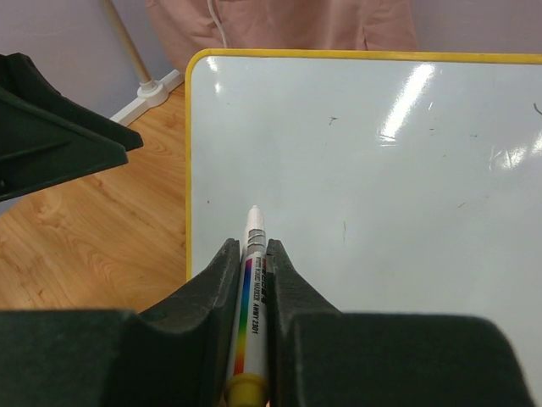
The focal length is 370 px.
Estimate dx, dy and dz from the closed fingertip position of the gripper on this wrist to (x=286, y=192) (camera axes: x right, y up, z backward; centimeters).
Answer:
(1.9, 2.7, -15.8)

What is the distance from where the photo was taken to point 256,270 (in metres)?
0.12

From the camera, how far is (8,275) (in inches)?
20.73

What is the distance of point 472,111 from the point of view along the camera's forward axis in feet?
0.78

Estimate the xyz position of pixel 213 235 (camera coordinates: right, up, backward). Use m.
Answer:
(-0.055, -0.030, -0.349)

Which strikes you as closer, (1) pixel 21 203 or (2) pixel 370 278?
(2) pixel 370 278

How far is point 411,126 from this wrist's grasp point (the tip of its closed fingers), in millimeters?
166

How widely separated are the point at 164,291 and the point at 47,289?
6.98 inches

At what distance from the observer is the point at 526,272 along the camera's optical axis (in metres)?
0.25

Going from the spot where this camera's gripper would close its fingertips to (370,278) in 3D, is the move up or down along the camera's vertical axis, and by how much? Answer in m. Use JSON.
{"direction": "down", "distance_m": 0.042}

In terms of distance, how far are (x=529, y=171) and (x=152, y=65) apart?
2.245 ft

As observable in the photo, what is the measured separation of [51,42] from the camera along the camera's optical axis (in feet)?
2.01

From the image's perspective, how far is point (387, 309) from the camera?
0.973 feet

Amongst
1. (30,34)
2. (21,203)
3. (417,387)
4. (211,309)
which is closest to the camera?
(417,387)

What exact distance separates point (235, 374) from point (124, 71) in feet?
2.53

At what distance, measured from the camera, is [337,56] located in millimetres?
265

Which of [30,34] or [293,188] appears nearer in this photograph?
[293,188]

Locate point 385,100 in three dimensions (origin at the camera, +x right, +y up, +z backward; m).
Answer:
(0.082, 0.073, -0.259)

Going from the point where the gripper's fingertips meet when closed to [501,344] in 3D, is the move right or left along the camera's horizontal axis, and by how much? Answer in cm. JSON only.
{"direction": "right", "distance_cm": 2.8}

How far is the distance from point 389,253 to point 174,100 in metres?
0.59

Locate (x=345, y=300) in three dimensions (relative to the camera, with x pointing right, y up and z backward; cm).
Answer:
(6.3, -8.3, -31.1)

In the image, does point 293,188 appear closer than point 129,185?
Yes

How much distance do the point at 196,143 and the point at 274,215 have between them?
9.7cm

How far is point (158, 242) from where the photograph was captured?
50.9 cm

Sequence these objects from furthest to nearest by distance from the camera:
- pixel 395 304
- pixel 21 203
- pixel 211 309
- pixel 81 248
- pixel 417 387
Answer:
pixel 21 203 → pixel 81 248 → pixel 395 304 → pixel 211 309 → pixel 417 387

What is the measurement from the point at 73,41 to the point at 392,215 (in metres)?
0.64

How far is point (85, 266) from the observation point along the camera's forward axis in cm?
50.8
